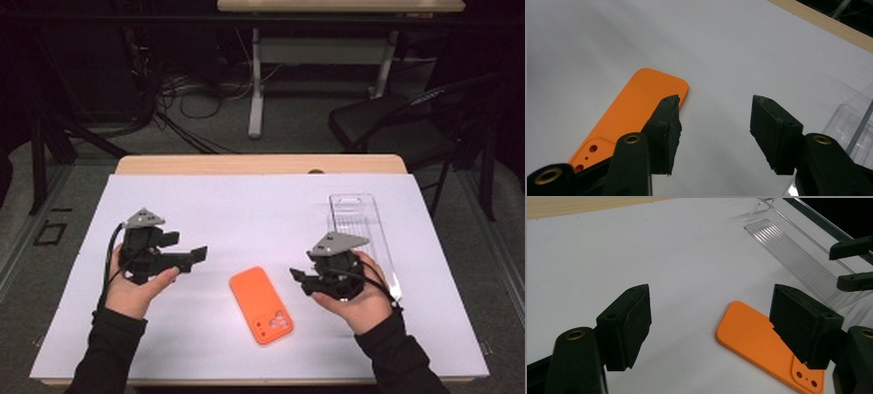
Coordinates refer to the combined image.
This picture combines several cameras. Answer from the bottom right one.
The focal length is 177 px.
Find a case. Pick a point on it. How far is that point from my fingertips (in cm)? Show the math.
Where the fingertips would meet: pixel (715, 306), depth ~ 11.2 cm
Case: pixel (768, 347), depth ~ 23.8 cm
Forward = object depth - fingertip depth = 23.8 - 11.2 = 12.6 cm
Right of the fingertips ~ 8.3 cm
Down from the fingertips ~ 6.3 cm
Total distance = sqrt(forward**2 + right**2 + down**2) = sqrt(12.6**2 + 8.3**2 + 6.3**2) = 16.4 cm
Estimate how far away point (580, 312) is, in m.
0.22
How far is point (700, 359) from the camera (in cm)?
22.0
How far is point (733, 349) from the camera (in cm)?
22.9
